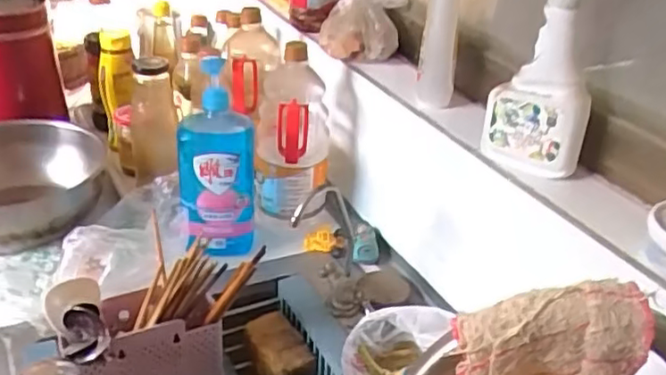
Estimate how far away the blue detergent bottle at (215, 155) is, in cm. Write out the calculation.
Opposite edges: (215, 56), (215, 256)
Actual span ≈ 28.6 cm
Apparent span = 256 − 56 = 200 px
Focal length ≈ 650 px
Distance = focal length × actual span / apparent span = 650 × 28.6 / 200 = 93.0 cm
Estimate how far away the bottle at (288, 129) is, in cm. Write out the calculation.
Opposite edges: (293, 40), (292, 216)
Actual span ≈ 27.5 cm
Apparent span = √((293 − 292)² + (216 − 40)²) = 176 px
Distance = focal length × actual span / apparent span = 650 × 27.5 / 176 = 101.6 cm
